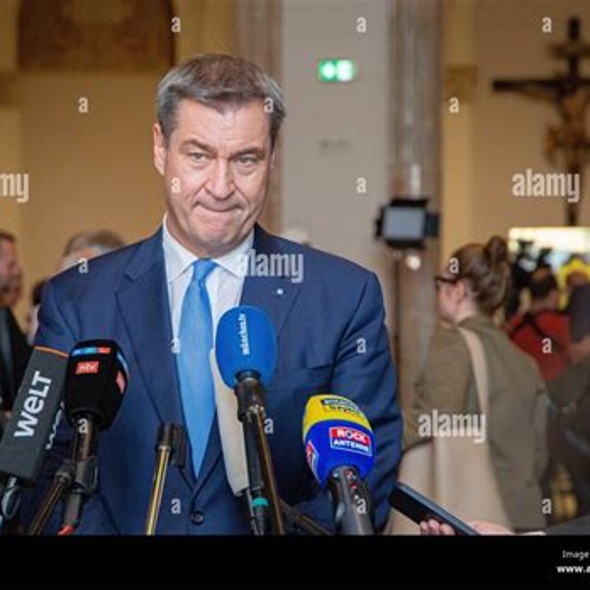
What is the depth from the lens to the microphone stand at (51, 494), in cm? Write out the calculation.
Edge pixels: (72, 461), (35, 535)
Actual span parallel to the image plane: about 8.2 cm
Span in pixels = sqrt((72 - 35)^2 + (535 - 461)^2) = 83 px
Focal length: about 1820 px
Distance from the camera = focal length * actual span / span in pixels = 1820 * 8.2 / 83 = 179.8 cm
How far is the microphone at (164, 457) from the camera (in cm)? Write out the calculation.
Edge pixels: (170, 422), (154, 535)
Actual span parallel to the image plane: about 12.1 cm
Span in pixels = sqrt((170 - 154)^2 + (535 - 422)^2) = 114 px
Distance from the camera = focal length * actual span / span in pixels = 1820 * 12.1 / 114 = 193.2 cm
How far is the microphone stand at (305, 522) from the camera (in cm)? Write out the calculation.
Edge pixels: (280, 500), (330, 534)
Actual span parallel to the image plane: about 6.4 cm
Span in pixels = sqrt((330 - 280)^2 + (534 - 500)^2) = 60 px
Distance from the camera = focal length * actual span / span in pixels = 1820 * 6.4 / 60 = 194.1 cm
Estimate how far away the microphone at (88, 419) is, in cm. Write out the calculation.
Edge pixels: (95, 339), (73, 532)
Actual span parallel to the image plane: about 20.2 cm
Span in pixels = sqrt((95 - 73)^2 + (532 - 339)^2) = 194 px
Distance from the camera = focal length * actual span / span in pixels = 1820 * 20.2 / 194 = 189.5 cm
